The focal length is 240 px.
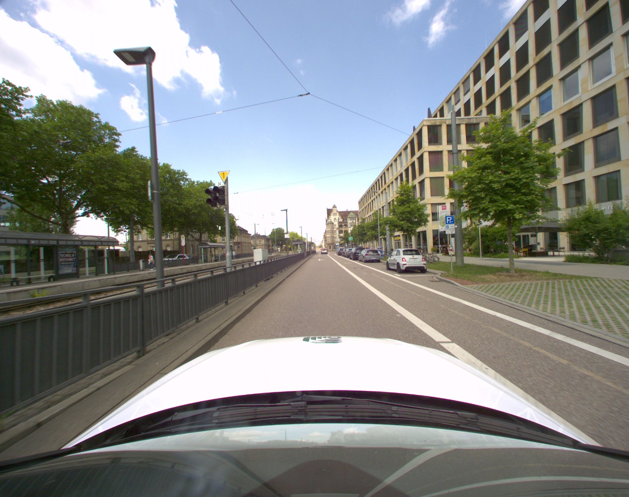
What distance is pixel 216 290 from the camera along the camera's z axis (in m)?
5.46

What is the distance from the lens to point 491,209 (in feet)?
33.9

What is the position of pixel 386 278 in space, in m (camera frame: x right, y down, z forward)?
(3.42, 1.56, 11.96)

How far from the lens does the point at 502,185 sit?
10401mm

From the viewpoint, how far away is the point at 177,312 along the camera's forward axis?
13.0 ft

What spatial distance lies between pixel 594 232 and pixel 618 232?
898 millimetres

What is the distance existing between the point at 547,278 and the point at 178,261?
33079 millimetres

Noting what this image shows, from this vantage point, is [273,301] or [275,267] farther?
[275,267]

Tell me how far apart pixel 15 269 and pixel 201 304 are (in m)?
17.3

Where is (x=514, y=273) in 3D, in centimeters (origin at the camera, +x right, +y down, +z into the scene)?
(923, 124, 1113)

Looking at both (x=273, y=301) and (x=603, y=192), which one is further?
(x=603, y=192)

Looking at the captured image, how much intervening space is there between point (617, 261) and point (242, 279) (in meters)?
18.9

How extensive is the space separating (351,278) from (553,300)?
23.9 ft

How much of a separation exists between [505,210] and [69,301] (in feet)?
64.9

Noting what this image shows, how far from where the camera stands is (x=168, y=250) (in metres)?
59.4

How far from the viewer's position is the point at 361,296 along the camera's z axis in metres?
7.34

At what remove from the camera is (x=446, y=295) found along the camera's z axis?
747 centimetres

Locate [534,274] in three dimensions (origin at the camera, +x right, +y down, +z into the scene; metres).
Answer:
(9.99, 1.25, 10.89)

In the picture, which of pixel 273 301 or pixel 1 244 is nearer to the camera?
pixel 273 301

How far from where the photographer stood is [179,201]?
39.5m

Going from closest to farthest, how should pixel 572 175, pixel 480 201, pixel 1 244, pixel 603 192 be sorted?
pixel 480 201 → pixel 1 244 → pixel 603 192 → pixel 572 175

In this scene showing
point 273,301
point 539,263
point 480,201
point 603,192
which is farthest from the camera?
point 603,192

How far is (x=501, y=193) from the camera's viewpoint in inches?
422
